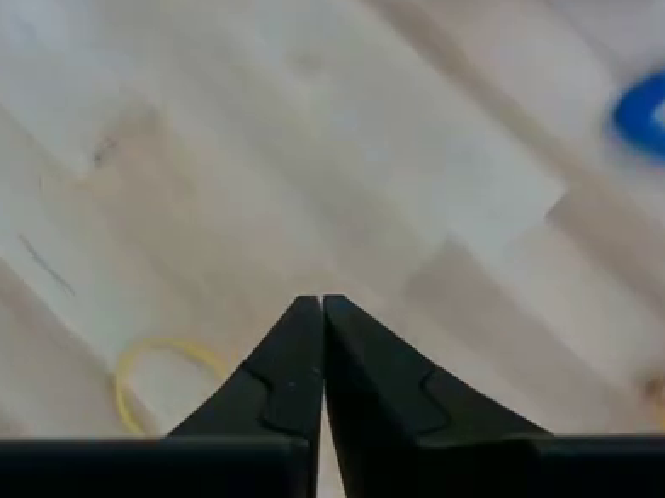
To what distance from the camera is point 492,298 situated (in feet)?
0.73

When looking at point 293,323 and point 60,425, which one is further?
point 60,425

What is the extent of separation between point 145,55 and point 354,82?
0.09m

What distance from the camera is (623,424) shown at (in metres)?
0.22

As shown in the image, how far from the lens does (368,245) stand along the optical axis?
0.727 ft

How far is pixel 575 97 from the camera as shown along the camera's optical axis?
22.1cm

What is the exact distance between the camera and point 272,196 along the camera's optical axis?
0.22m

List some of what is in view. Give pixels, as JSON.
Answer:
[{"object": "thin yellow band", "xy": [165, 379]}]

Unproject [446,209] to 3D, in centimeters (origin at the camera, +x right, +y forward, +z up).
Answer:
(4.4, 22.1, 1.5)

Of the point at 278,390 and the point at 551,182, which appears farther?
the point at 551,182

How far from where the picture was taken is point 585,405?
22.4 cm

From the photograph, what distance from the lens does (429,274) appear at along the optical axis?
0.22m

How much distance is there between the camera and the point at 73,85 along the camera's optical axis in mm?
218

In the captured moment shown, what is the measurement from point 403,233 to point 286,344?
14.4 centimetres

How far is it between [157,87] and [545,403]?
19.8 centimetres

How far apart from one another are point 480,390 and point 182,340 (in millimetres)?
119

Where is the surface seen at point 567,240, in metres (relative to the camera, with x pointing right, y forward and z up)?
(0.090, 0.222, 0.004)

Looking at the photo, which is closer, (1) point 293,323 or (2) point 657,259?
(1) point 293,323
